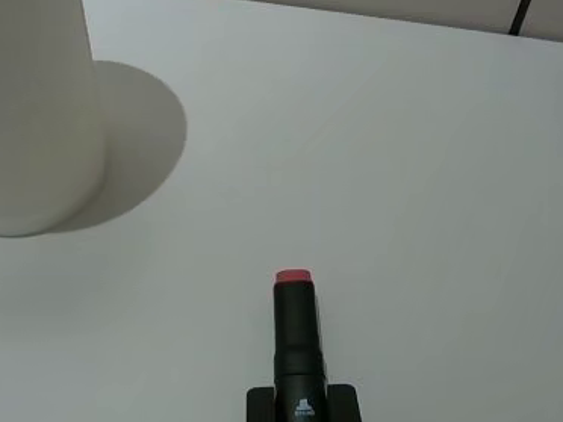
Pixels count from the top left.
When the spot at pixel (x=521, y=14) and the pen at (x=294, y=348) are compared by distance to the camera, the closer is the pen at (x=294, y=348).
The distance from the camera to the spot at pixel (x=165, y=321) is 20.7 cm.
From the viewpoint, the spot at pixel (x=329, y=74) is farther than the spot at pixel (x=62, y=377) by approximately 7.2 cm.
The depth of the spot at pixel (x=180, y=298) is 21.2 cm.
The actual distance between the spot at pixel (x=165, y=321) and the pen at (x=294, y=348) is close to 5.9 cm.
The spot at pixel (x=336, y=15) lies at roughly 28.8 cm from the camera.
